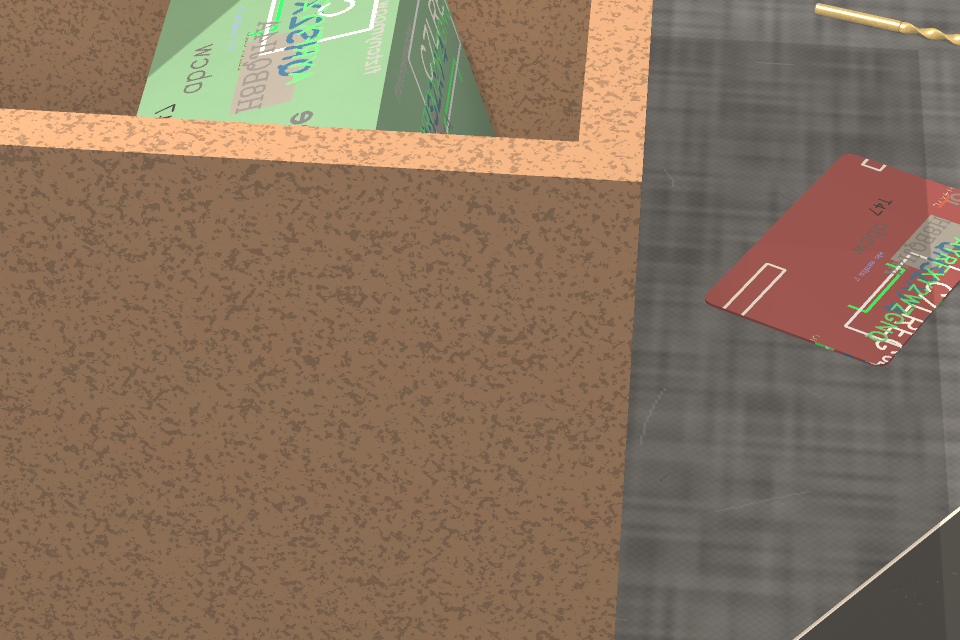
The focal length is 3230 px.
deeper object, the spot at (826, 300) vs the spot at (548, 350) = the spot at (826, 300)
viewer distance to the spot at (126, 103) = 0.895m
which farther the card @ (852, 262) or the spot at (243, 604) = the card @ (852, 262)
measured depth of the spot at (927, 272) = 0.872m
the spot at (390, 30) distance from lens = 0.789m
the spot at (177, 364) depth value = 0.634m
